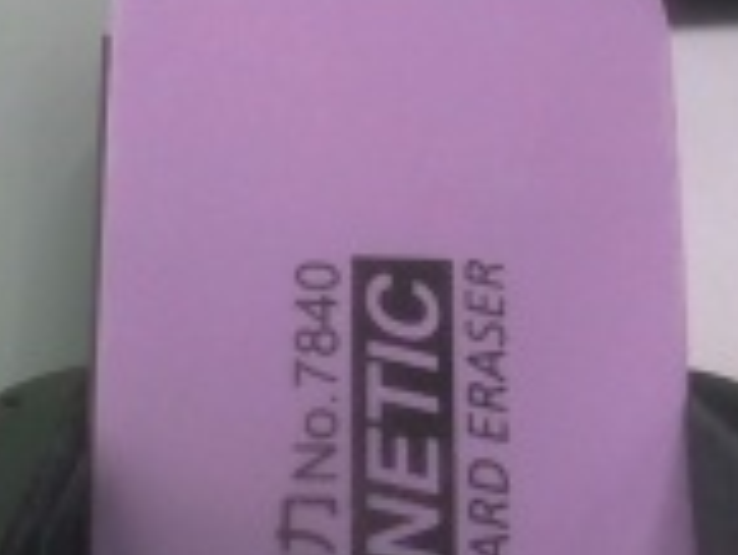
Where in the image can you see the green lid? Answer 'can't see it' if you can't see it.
can't see it

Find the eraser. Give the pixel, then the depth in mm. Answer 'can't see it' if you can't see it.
(389, 404), 79 mm

